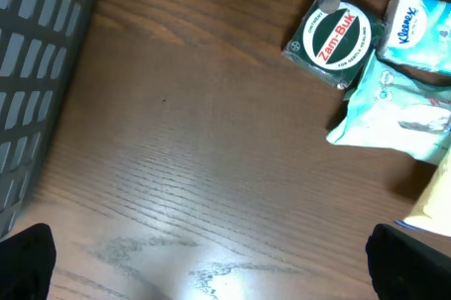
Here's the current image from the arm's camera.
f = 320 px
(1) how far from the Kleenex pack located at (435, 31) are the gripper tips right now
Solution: 271 mm.
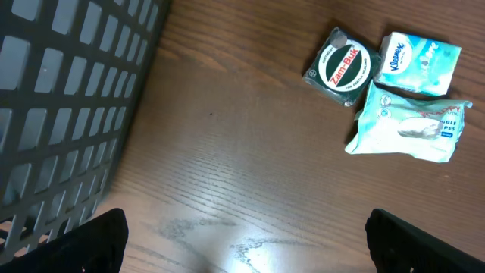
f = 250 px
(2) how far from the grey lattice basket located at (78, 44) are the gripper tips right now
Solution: 152 mm.
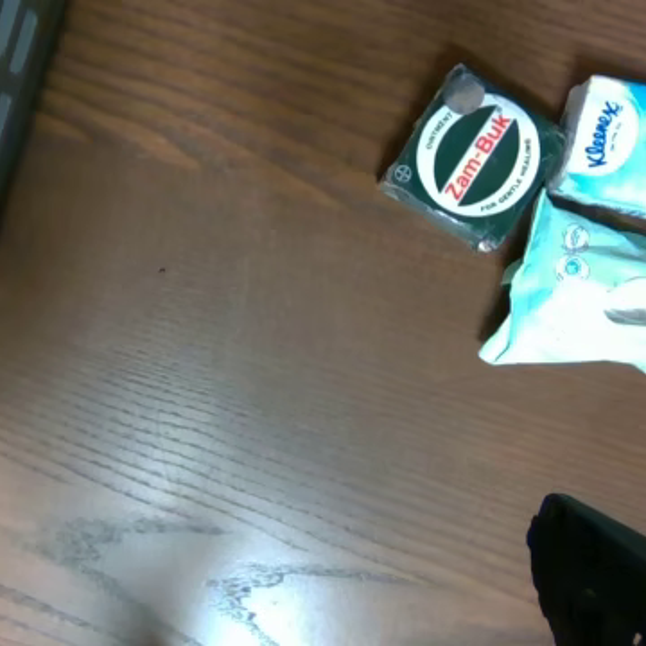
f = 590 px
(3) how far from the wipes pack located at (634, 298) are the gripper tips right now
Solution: 245 mm.
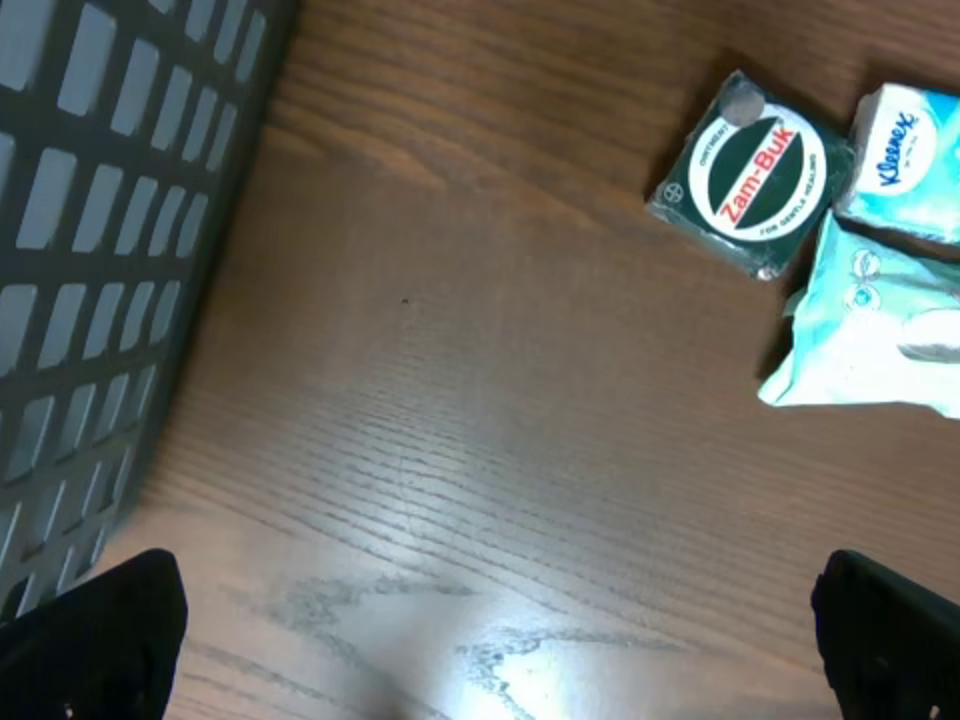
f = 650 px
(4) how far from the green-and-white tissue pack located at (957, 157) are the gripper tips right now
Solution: 272 mm.
